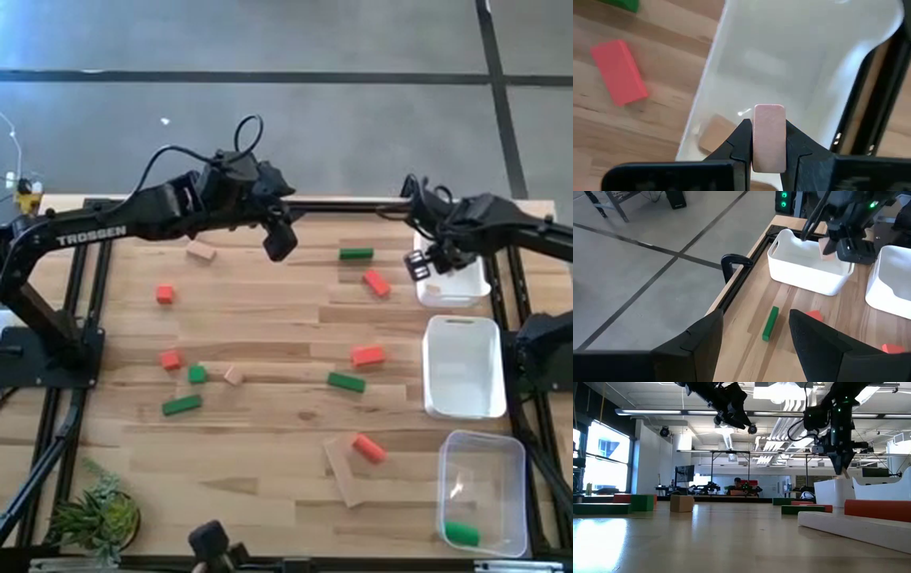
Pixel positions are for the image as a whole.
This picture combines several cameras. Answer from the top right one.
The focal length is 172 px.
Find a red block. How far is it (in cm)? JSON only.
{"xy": [618, 72], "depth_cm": 16.9}
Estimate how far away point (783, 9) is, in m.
0.20
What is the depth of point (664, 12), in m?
0.18
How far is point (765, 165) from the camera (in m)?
0.07
